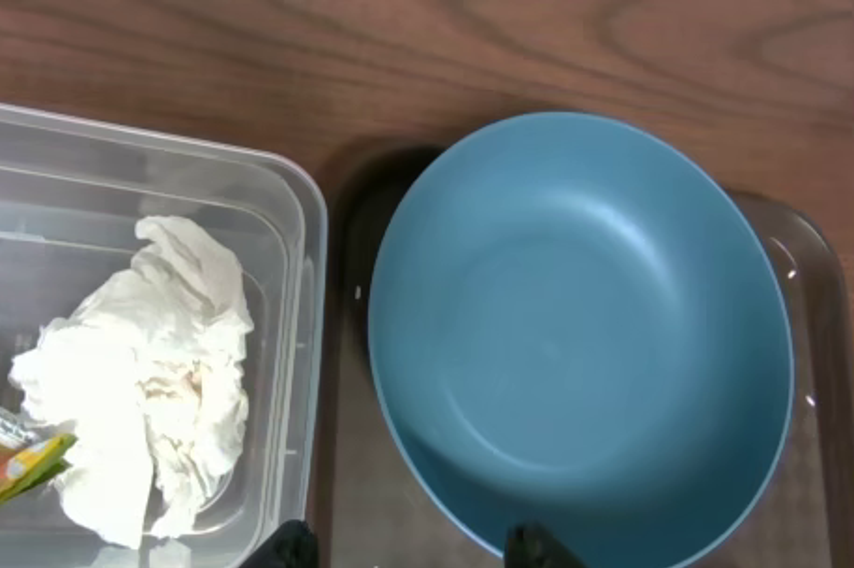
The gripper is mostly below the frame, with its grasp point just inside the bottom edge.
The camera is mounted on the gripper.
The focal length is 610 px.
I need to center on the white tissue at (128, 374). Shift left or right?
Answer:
Left
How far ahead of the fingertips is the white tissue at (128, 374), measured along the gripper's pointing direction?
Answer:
10.5 cm
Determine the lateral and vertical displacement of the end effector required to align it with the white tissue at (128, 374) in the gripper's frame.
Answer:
9.3 cm to the left, 2.7 cm down
